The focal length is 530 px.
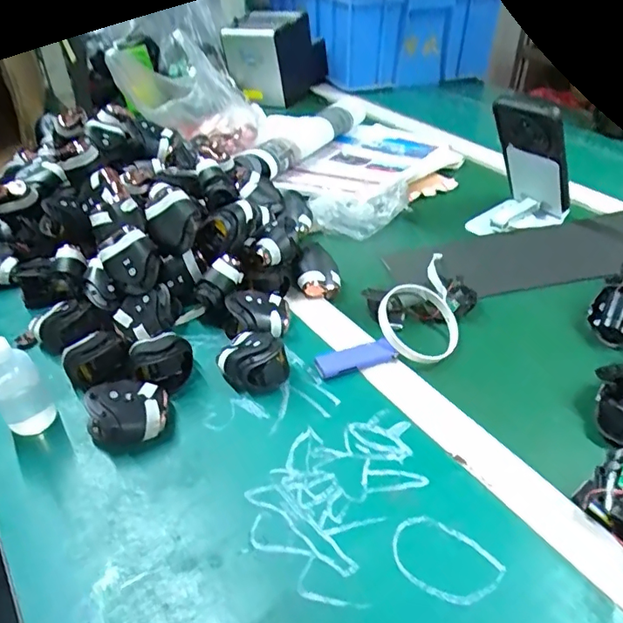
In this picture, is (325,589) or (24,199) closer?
(325,589)

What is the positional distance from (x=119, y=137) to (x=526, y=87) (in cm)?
195.0

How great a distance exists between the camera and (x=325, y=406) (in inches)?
17.82

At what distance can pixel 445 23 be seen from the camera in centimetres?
111.2

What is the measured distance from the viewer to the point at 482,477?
1.299 feet

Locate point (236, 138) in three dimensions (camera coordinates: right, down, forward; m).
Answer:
(-0.126, -0.288, 0.882)

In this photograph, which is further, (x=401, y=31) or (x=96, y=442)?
(x=401, y=31)

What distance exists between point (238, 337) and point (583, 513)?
0.308 m

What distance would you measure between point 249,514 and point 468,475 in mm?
165

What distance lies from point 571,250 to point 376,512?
1.630 feet

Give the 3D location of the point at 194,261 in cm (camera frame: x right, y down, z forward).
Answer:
(-12.3, -5.3, 55.6)

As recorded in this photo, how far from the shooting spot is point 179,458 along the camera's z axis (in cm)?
41.9

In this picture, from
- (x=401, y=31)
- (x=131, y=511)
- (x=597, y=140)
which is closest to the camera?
(x=131, y=511)

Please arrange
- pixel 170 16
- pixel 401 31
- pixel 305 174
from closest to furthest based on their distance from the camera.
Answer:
pixel 305 174 → pixel 401 31 → pixel 170 16

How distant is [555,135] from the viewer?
0.605m

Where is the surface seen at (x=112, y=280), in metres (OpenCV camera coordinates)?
(-0.194, -0.030, 0.517)

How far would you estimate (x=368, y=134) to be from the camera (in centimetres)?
96.1

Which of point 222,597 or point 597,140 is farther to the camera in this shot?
point 597,140

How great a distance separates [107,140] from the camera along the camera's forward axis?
66.8 centimetres

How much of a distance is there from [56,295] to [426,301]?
1.273ft

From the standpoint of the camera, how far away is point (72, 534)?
37.2 centimetres

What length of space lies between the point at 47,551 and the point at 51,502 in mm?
40

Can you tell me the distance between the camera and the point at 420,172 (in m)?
0.799
